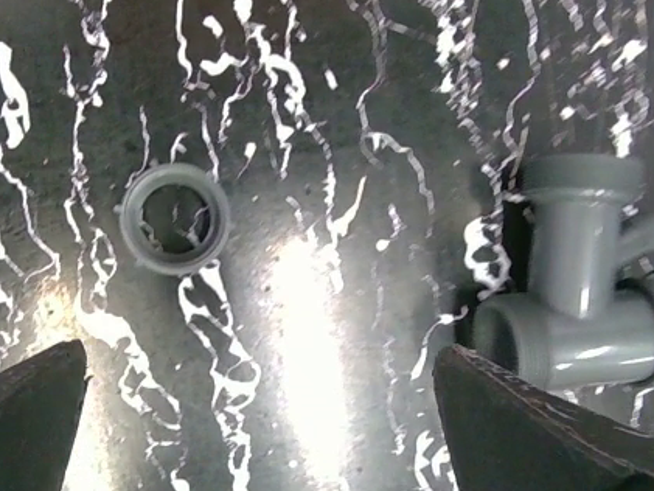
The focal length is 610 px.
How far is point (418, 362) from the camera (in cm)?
34.8
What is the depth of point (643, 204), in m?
0.362
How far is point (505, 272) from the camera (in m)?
0.352
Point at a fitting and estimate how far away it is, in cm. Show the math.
Pixel: (580, 328)
Edge pixels: (590, 154), (593, 382)
Size in pixels = sqrt((593 - 590)^2 + (382 - 154)^2) = 228 px
Real size: about 11.6 cm
Distance from the camera = focal length * real size / size in pixels = 610 * 11.6 / 228 = 31.0 cm
